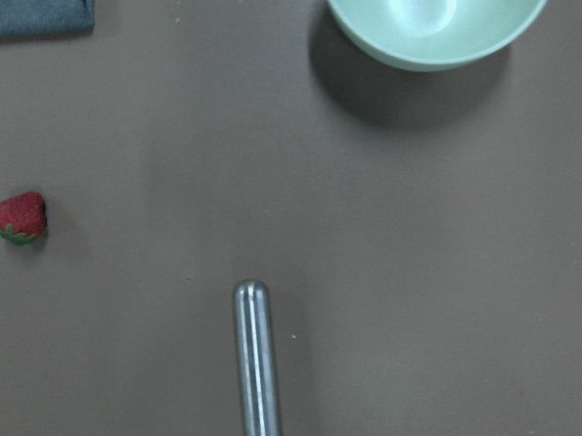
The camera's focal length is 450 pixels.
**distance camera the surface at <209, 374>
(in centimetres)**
The camera is 30.2 centimetres from the surface at <209, 374>.

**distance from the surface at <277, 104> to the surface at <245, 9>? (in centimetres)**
It's about 7.1 centimetres.

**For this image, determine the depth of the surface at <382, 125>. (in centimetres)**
30.7 centimetres or so.

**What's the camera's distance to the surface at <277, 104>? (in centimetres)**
The depth is 31.1 centimetres.

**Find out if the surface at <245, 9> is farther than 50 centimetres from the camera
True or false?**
false

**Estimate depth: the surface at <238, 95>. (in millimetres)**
Roughly 313 millimetres.

